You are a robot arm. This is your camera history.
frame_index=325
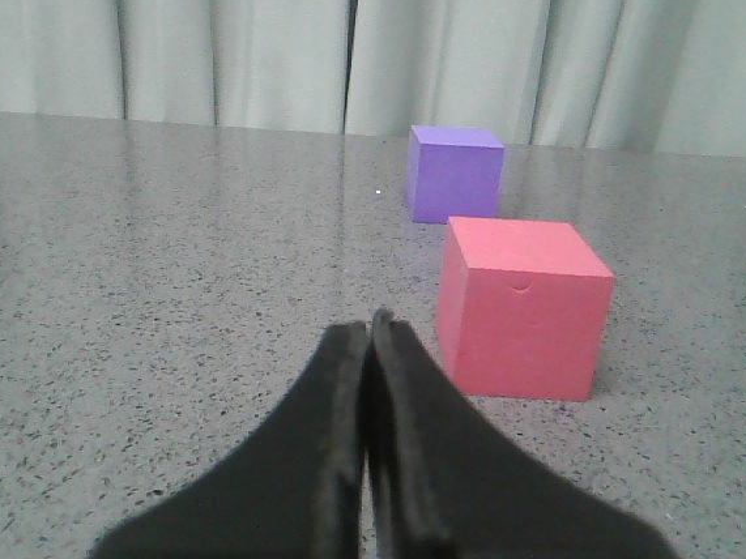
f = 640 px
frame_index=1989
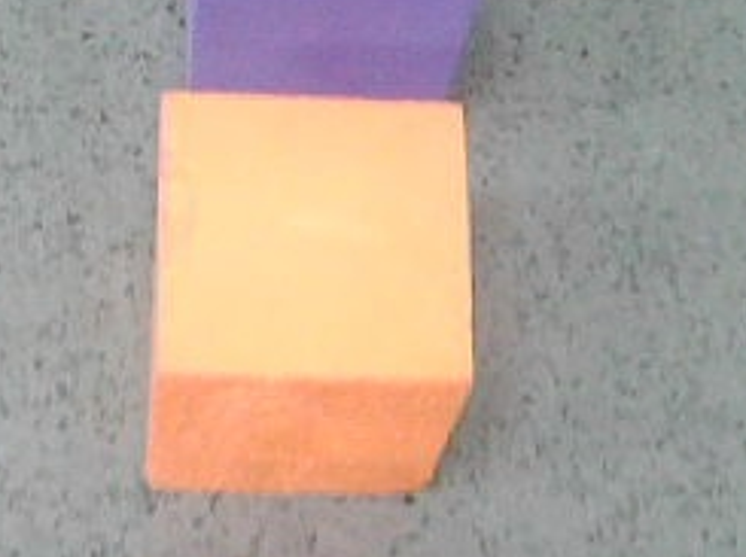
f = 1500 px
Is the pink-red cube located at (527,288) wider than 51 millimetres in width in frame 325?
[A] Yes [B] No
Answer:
[A] Yes
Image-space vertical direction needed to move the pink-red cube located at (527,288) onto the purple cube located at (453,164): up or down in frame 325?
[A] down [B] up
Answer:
[B] up
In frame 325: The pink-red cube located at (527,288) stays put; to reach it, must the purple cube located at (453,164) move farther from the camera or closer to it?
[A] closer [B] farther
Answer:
[A] closer
